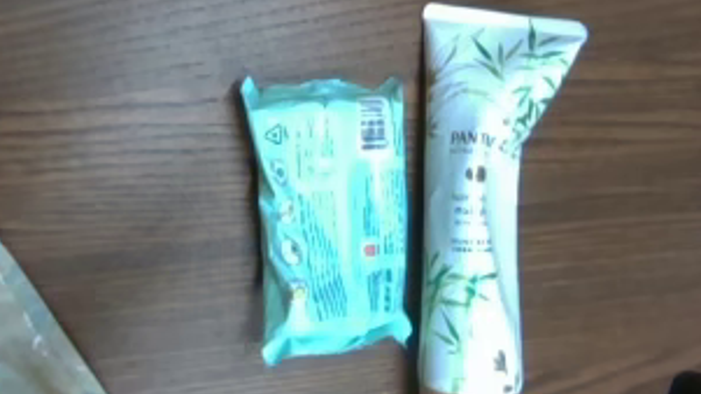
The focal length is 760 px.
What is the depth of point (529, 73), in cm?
35.2
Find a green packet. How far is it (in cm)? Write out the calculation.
Pixel: (324, 122)
Opposite edges: (320, 83), (344, 350)
Size in pixels = √((344 − 320)² + (350 − 83)²) = 268 px
Physical size ≈ 12.5 cm
Distance = focal length × physical size ÷ size in pixels = 760 × 12.5 ÷ 268 = 35.4 cm
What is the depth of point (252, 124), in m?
0.340
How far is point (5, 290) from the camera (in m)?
0.332
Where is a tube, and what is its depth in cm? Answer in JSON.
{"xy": [501, 54], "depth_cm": 35.9}
